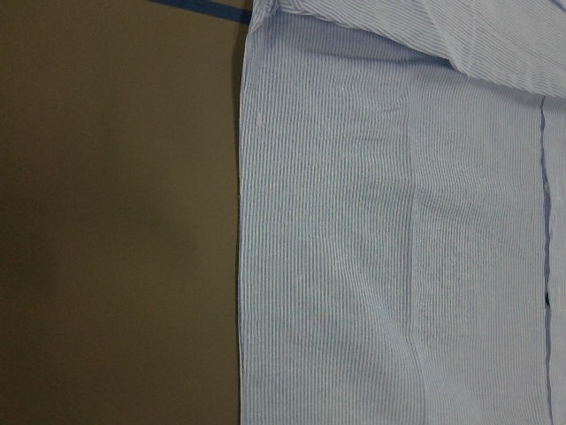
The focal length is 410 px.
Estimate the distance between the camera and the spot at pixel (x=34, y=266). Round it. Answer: 23 centimeters
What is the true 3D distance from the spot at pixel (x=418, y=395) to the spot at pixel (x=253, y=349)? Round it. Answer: 13 centimeters
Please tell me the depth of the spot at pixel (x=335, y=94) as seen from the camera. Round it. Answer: 30 centimeters
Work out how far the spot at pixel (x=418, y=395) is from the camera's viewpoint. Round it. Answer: 29 centimeters
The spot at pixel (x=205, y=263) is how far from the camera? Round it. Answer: 26 centimeters
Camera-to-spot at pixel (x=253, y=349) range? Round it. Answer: 27 centimeters
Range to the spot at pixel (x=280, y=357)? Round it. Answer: 27 centimeters
